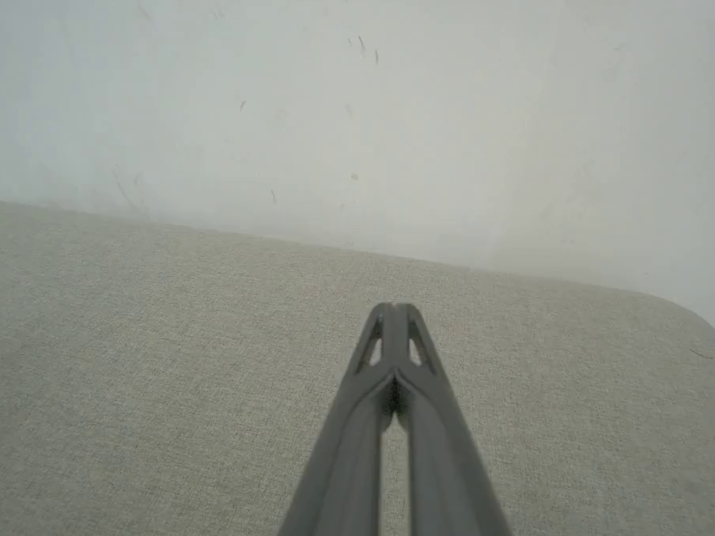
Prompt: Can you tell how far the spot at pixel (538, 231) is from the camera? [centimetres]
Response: 51.8

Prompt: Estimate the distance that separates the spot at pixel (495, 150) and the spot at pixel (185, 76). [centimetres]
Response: 41.2

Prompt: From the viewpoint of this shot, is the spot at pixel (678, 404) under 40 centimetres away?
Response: yes

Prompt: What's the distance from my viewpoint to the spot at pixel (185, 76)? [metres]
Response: 0.522

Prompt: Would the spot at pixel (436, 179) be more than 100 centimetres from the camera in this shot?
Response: no

